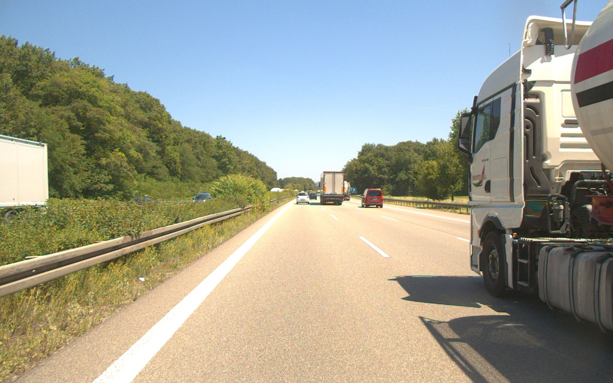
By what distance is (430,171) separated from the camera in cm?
7670

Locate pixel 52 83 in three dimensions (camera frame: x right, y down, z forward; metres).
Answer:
(-33.60, -13.66, 70.34)

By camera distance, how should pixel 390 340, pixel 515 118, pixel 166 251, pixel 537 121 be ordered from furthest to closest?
pixel 166 251, pixel 515 118, pixel 537 121, pixel 390 340

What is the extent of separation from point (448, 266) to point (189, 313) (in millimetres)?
6156

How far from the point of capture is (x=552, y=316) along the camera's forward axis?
6559 mm

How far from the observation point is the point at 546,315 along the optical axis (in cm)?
665

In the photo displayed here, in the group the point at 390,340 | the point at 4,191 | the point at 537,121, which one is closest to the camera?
the point at 390,340

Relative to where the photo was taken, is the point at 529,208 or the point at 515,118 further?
the point at 515,118

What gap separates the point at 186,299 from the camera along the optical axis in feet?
24.4

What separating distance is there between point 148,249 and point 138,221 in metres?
0.72

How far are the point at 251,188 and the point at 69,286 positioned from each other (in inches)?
1058

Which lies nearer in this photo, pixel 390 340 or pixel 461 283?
pixel 390 340

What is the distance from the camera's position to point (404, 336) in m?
5.66

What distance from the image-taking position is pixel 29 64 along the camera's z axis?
226 feet

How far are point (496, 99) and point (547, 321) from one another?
125 inches

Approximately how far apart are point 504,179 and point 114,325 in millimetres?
5659

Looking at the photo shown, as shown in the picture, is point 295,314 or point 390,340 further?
point 295,314

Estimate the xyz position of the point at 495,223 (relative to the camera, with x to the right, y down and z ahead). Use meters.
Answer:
(2.90, 0.47, 8.08)

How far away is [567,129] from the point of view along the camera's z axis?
6.25 meters

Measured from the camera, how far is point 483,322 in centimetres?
628

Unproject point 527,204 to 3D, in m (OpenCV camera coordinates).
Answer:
(2.96, 0.16, 7.06)

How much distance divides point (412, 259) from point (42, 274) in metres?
8.11

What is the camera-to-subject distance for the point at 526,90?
714cm
